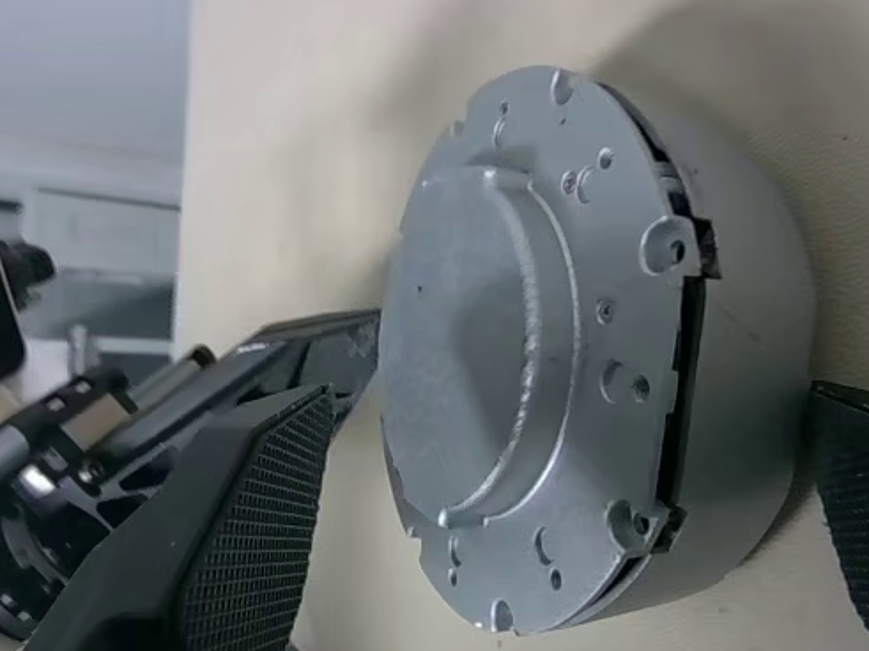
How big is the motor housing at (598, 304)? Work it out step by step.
Real span ≈ 7.0 cm
Opposite edges: (573, 626), (615, 89)
Apparent span = sqrt((615 - 573)^2 + (626 - 89)^2) = 539 px
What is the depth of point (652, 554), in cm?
8.3
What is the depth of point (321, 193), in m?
0.27
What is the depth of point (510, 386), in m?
0.10
